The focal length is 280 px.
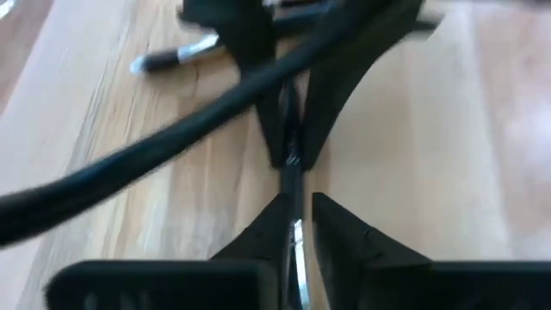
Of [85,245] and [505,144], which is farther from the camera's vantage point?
[505,144]

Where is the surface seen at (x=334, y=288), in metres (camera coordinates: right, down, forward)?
(0.016, 0.037, 0.078)

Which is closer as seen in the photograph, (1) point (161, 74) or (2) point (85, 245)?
(2) point (85, 245)

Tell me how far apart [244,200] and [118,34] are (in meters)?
0.128

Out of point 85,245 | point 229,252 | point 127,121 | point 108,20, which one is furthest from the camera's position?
point 108,20

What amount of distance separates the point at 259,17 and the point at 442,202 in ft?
0.402

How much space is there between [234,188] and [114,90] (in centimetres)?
8.9

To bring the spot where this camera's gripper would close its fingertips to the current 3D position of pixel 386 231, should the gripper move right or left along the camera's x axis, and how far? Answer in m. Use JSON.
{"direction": "right", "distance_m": 0.042}

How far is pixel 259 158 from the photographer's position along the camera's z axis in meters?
0.145

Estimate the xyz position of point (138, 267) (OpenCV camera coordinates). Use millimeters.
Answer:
(-18, 14, 35)

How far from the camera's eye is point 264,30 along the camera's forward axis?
3.87 inches

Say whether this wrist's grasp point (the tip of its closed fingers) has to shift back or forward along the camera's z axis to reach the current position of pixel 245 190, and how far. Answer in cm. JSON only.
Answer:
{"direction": "forward", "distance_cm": 3.0}

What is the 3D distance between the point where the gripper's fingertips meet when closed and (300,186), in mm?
24

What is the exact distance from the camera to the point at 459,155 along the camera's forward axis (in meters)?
0.149

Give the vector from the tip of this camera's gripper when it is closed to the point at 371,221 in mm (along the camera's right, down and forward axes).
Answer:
(36, 12, 26)

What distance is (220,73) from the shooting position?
161mm

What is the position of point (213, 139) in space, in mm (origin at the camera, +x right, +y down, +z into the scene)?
(-34, -9, 148)

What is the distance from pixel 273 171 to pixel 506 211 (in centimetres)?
12.0

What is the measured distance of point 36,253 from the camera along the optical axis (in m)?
0.126

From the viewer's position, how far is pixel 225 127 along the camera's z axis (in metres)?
0.150

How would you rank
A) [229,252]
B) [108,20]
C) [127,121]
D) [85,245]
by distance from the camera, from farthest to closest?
1. [108,20]
2. [127,121]
3. [85,245]
4. [229,252]

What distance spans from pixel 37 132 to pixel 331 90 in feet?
0.502

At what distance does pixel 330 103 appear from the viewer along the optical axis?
0.350 feet

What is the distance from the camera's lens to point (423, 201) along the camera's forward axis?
0.140 meters

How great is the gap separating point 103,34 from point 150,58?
3.8 cm

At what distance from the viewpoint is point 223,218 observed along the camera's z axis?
13.4 centimetres
